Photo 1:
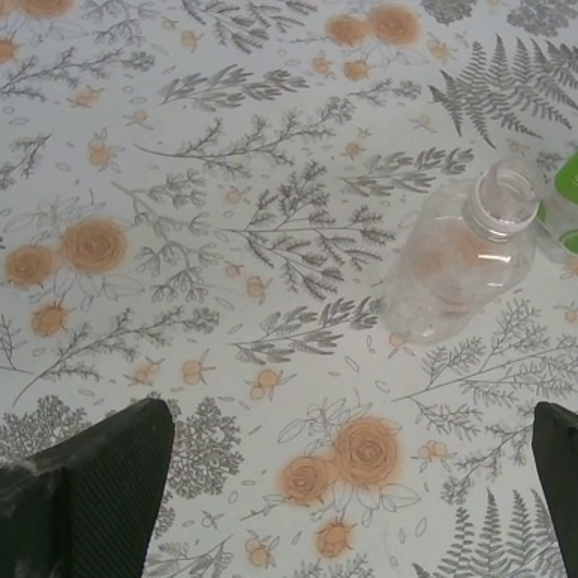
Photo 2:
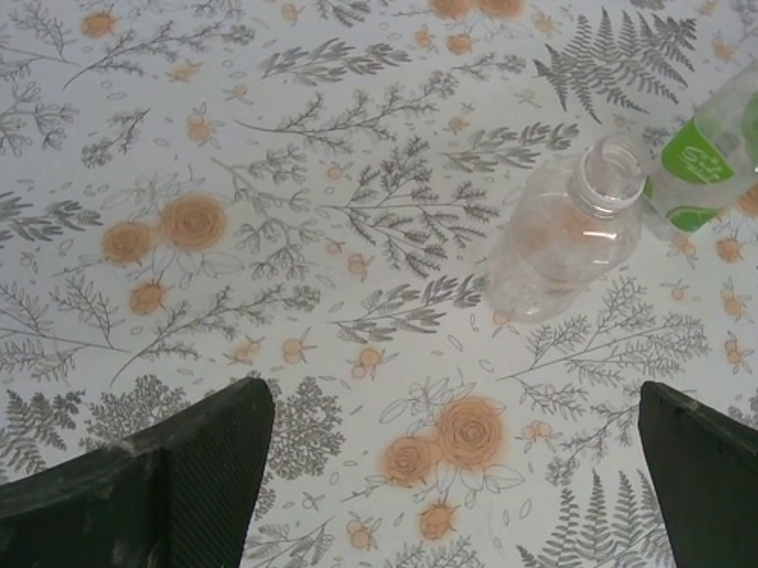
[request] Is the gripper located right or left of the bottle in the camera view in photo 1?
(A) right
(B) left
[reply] B
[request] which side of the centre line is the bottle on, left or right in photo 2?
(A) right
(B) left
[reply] A
